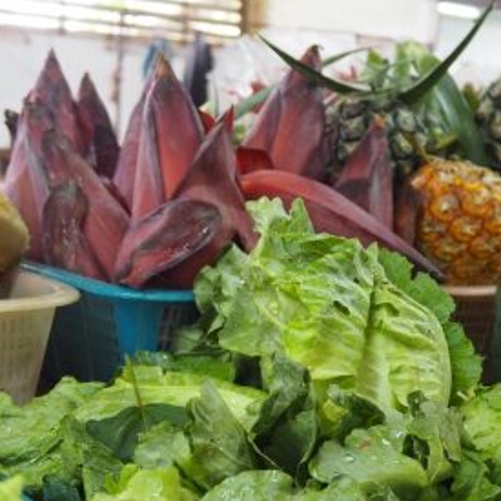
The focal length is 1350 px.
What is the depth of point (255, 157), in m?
1.361
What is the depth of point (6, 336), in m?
1.155
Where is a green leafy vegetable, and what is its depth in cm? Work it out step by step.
Pixel: (336, 314)
Edge pixels: (219, 266), (478, 372)
Apparent size = sqrt((478 - 219)^2 + (372 - 266)^2) = 280 px
Actual size ≈ 21.6 cm
Distance from the camera = focal length * actual size / apparent size = 1350 * 21.6 / 280 = 104.1 cm
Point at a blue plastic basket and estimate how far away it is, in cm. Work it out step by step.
Pixel: (108, 327)
Edge pixels: (48, 341), (195, 306)
Apparent size = sqrt((195 - 48)^2 + (341 - 306)^2) = 151 px
Actual size ≈ 13.9 cm
Distance from the camera = focal length * actual size / apparent size = 1350 * 13.9 / 151 = 124.3 cm
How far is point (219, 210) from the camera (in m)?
1.204
